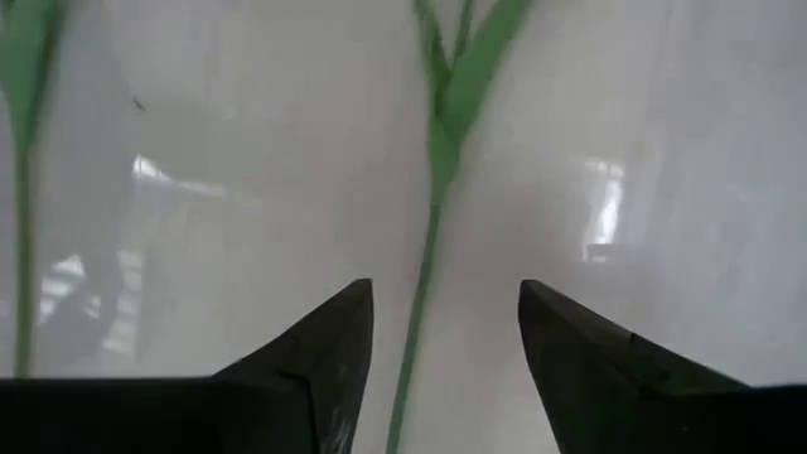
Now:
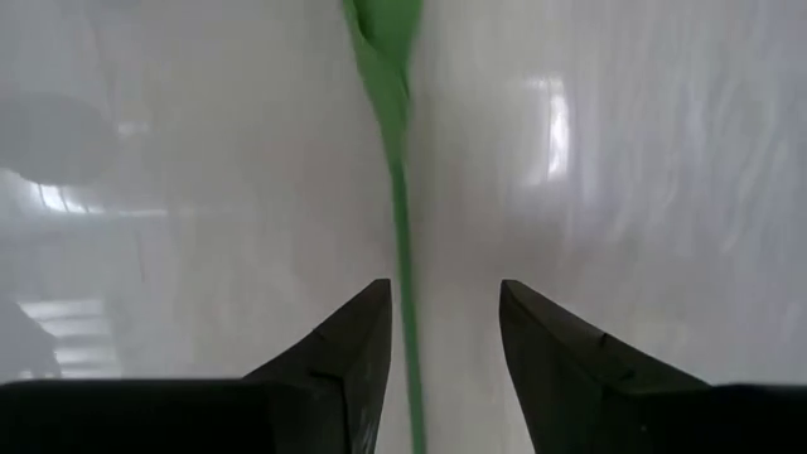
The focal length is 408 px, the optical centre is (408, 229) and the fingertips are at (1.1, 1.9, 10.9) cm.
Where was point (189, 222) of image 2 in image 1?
[241, 206]
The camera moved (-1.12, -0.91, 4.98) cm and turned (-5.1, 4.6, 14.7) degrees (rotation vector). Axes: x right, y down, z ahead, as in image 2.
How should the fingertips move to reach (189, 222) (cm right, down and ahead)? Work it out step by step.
In image 1: (241, 206)
Lens distortion: small
With the camera's turn undone = (241, 206) rotated by (5.1, -4.6, -14.7) degrees = (196, 218)
Disparity in x = 196 - 189 = 7 px, too small to triangulate
Depth by eye: about 13.3 cm
Right of the camera = (x - centre x) * depth / focal length = (189 - 408) * 13.3 / 408 = -7.1 cm
Down from the camera = (y - centre y) * depth / focal length = (222 - 229) * 13.3 / 408 = -0.2 cm
From the fingertips = (right, down, depth) - fingertips = (-7.1, -0.2, 13.3) - (1.1, 1.9, 10.9) = (-8.2, -2.1, 2.4) cm
Would closing now pinch that exact spot? no
